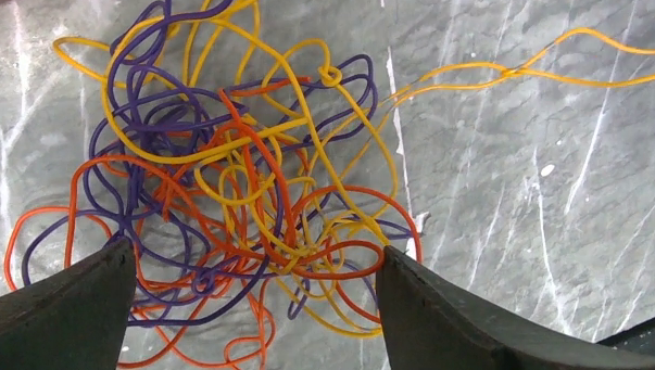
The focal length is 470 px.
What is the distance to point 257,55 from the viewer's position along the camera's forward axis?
0.19 m

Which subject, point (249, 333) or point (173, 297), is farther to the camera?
point (249, 333)

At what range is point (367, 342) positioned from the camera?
253 millimetres

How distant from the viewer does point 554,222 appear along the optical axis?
281 mm

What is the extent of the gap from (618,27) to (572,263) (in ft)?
0.43

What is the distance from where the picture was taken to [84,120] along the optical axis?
172 mm

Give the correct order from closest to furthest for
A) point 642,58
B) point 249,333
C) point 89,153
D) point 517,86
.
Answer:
point 89,153 < point 249,333 < point 517,86 < point 642,58

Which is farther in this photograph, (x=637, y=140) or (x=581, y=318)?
(x=581, y=318)

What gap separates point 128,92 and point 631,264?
1.032 feet

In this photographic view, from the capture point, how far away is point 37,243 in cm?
17.6

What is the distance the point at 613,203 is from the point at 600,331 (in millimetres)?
91

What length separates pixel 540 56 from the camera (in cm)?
24.5

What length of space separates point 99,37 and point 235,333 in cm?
14.4

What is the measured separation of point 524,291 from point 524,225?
0.142 feet

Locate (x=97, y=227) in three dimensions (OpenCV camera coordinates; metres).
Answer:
(-0.095, 0.017, 0.183)

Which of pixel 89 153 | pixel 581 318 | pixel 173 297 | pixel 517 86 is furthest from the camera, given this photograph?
pixel 581 318

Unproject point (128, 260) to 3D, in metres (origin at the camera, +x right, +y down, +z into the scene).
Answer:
(-0.060, 0.023, 0.134)

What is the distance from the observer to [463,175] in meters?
0.25

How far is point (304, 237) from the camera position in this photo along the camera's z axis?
21.6 centimetres

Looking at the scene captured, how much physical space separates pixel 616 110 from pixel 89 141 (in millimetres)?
270

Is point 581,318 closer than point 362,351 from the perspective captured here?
No

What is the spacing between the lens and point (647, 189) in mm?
302

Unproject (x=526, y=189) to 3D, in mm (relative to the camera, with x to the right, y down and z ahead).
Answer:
(106, 3, 265)
